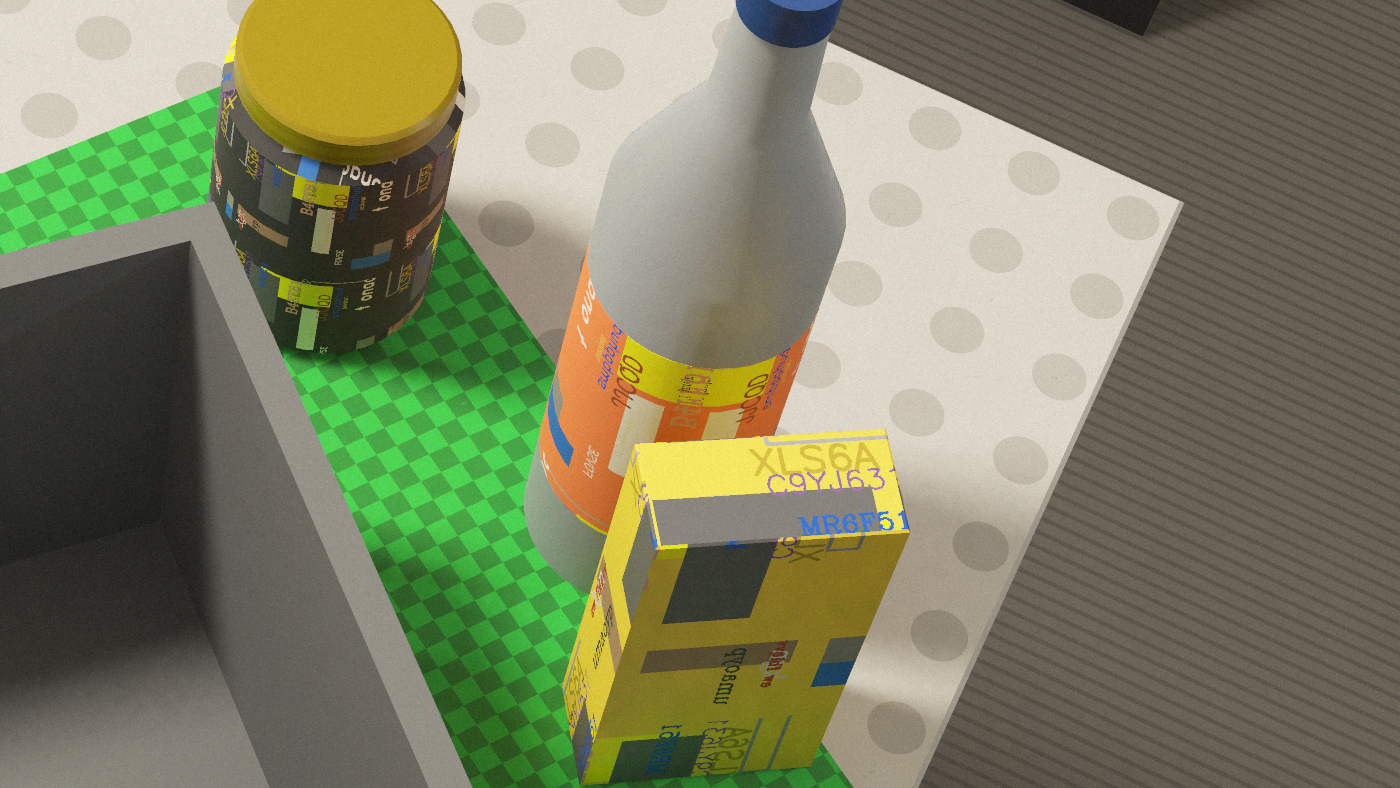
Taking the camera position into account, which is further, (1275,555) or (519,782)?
(1275,555)

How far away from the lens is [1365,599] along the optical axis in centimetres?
243.0

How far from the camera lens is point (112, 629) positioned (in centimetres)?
129.1

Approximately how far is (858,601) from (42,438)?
0.27m

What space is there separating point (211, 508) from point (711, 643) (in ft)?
0.55

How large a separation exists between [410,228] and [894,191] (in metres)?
0.22

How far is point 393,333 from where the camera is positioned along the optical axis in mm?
1378

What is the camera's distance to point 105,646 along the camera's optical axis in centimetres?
128.7

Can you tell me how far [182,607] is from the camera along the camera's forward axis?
130.0 centimetres

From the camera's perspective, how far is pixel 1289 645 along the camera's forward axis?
7.881 ft

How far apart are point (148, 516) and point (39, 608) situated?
4.9 cm

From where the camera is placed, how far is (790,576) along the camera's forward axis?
119.3 cm

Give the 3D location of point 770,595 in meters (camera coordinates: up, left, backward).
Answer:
(-0.062, -0.022, -1.201)

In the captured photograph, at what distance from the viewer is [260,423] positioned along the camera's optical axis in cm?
115.9

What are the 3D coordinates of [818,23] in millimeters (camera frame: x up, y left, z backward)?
(106, -34, -1106)

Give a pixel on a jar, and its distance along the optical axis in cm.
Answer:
(337,162), 127.2 cm

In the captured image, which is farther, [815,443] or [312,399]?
[312,399]

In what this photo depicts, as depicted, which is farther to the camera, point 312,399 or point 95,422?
point 312,399
